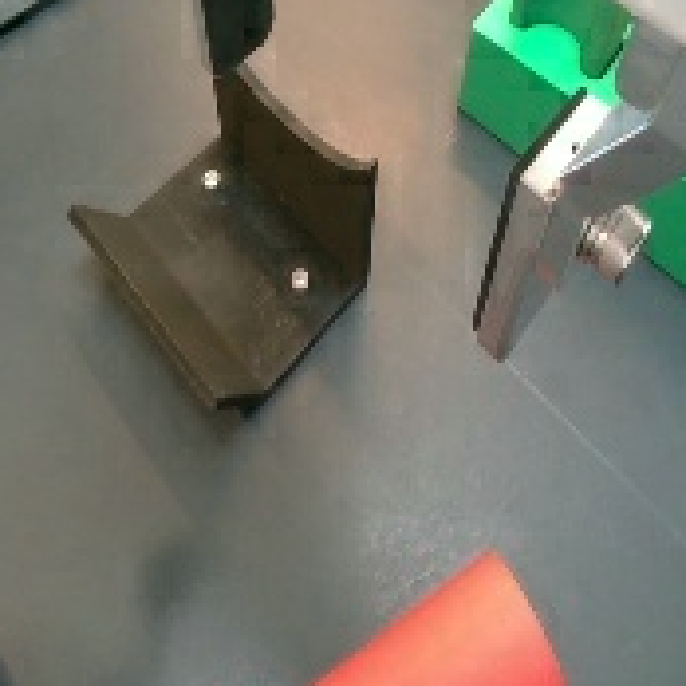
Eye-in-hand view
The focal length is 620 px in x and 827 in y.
Can you estimate how far the spot at 313,76 is from the fixture located at 305,167? Roughly is fine.
=> 113 millimeters
In the actual world, the spot at 226,431 is how far from the spot at 423,124? Roughly is fine.
=> 197 millimeters
Tell me which of the fixture located at 305,167 and the spot at 502,270 sits nearer to the lens.
=> the spot at 502,270
camera to the spot at 226,431 distance pls
Roughly is fine.
=> 311 millimeters
does the spot at 313,76 exceed 300 millimeters in distance from the camera
(Y/N)
=> Y
Depth to the spot at 254,206, please. Roughly is fine.
=> 355 millimeters
Please estimate how far the spot at 108,549 lies from the spot at 577,195. Roughly is fine.
=> 248 millimeters
